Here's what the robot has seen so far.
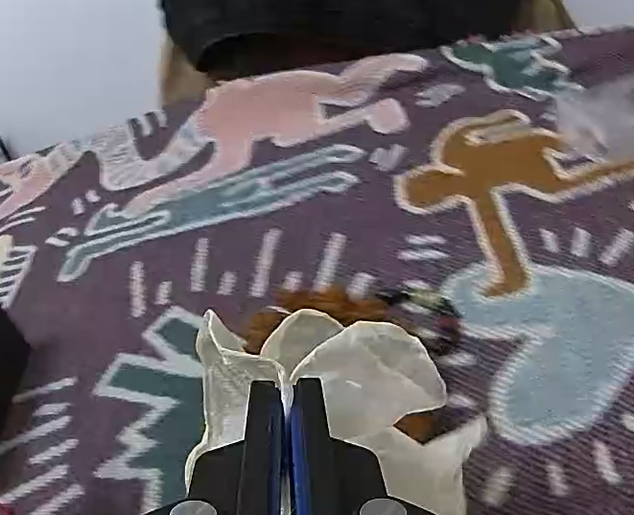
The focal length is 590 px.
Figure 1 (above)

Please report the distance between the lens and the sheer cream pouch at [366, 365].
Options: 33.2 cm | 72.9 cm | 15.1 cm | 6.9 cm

15.1 cm

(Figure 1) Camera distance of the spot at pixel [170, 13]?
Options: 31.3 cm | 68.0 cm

68.0 cm

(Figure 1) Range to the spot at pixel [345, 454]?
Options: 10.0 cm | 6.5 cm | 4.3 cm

10.0 cm

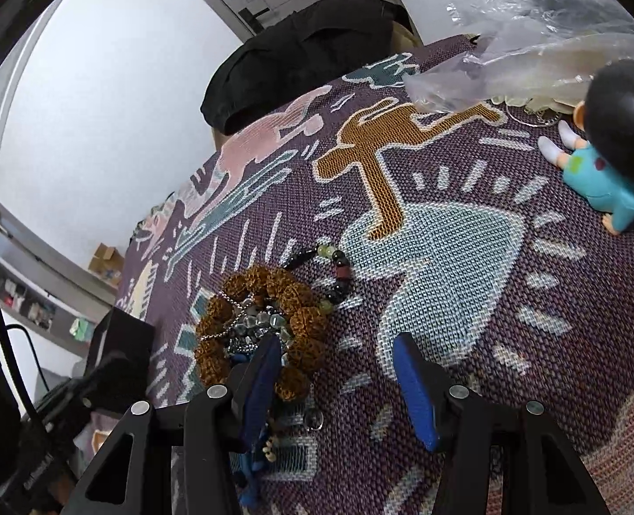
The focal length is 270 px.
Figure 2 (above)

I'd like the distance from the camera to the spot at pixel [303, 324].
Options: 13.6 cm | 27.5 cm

13.6 cm

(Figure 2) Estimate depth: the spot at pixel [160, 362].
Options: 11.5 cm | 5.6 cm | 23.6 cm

23.6 cm

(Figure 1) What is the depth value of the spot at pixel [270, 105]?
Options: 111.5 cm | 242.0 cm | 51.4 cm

51.4 cm

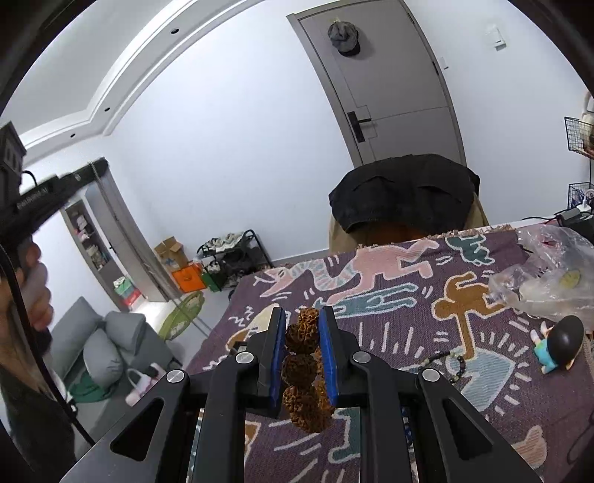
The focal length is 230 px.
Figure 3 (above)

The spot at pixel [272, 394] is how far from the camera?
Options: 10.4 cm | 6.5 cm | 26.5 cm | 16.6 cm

6.5 cm

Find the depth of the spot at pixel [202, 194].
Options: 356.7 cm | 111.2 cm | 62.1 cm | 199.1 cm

199.1 cm

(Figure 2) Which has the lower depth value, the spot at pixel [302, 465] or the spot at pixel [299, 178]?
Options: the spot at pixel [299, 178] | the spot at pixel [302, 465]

the spot at pixel [302, 465]

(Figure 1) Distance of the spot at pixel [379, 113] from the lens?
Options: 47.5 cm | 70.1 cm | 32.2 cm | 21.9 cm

47.5 cm

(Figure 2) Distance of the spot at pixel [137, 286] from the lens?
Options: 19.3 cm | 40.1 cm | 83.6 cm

40.1 cm

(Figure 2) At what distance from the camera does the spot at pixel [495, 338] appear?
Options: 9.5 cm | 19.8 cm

9.5 cm

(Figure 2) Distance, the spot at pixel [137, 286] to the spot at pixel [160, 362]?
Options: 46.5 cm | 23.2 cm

23.2 cm

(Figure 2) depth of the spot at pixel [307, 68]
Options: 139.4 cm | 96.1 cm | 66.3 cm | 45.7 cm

45.7 cm

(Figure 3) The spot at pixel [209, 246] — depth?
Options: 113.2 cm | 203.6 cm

203.6 cm

